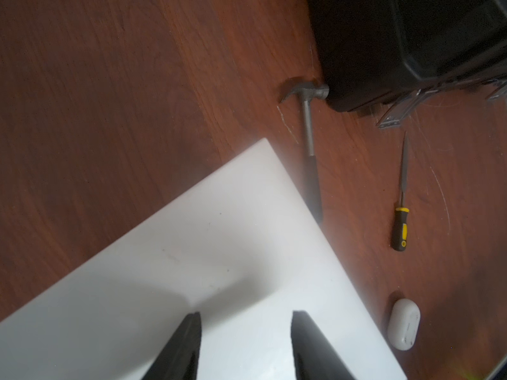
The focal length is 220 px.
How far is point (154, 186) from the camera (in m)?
0.223
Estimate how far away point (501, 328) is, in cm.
40.4
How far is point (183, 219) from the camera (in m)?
0.098
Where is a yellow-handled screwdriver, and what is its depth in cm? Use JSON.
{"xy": [398, 232], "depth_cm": 31.9}
